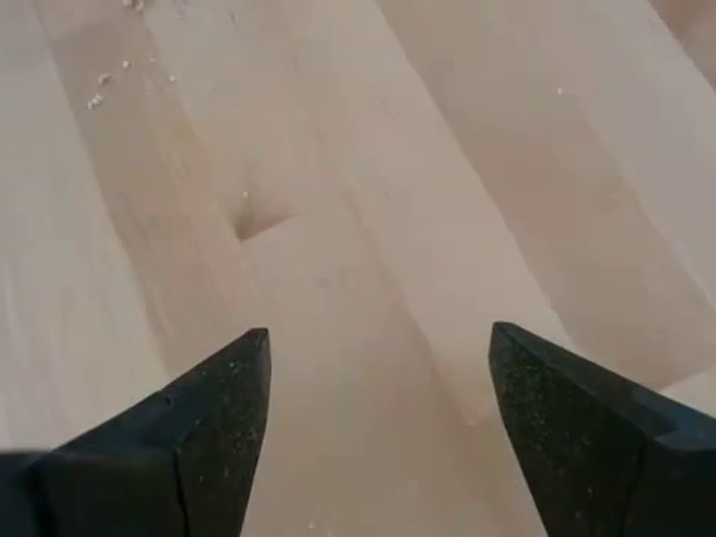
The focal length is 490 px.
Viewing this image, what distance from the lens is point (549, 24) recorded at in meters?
0.199

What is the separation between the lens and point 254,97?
20.5cm

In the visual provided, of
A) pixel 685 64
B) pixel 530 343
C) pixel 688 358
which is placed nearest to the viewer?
pixel 530 343

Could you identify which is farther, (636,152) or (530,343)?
(636,152)

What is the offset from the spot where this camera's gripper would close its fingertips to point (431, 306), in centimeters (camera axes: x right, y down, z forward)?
(2.2, -0.5, 7.1)

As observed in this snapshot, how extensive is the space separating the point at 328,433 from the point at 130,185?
0.132 m

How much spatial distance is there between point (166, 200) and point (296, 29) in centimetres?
9.4

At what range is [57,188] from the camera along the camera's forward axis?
205 mm

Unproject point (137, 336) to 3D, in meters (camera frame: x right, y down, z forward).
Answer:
(-0.088, 0.027, 0.189)

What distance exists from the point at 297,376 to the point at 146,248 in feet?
0.271

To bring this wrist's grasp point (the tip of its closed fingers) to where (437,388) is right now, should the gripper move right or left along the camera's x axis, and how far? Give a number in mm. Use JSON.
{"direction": "right", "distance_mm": 24}

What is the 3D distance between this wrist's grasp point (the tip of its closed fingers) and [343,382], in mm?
73

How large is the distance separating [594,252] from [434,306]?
6.1cm

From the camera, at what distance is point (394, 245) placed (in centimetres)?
18.6

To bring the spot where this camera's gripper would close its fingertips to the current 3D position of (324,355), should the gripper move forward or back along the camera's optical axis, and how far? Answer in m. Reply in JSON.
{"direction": "forward", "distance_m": 0.071}

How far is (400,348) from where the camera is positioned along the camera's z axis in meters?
0.179

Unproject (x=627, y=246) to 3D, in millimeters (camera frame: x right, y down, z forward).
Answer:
(97, -8, 178)

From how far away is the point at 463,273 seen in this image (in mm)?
182

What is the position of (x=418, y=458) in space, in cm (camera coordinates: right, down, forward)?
(2.1, 6.7, 17.1)

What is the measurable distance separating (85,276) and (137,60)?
0.101 meters

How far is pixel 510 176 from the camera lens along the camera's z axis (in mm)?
188

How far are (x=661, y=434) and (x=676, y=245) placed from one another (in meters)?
0.142

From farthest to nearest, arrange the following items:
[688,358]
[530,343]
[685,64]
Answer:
1. [685,64]
2. [688,358]
3. [530,343]

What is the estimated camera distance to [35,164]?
0.685 feet

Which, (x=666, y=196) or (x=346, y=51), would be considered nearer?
(x=666, y=196)

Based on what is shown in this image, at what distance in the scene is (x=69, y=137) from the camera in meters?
0.210
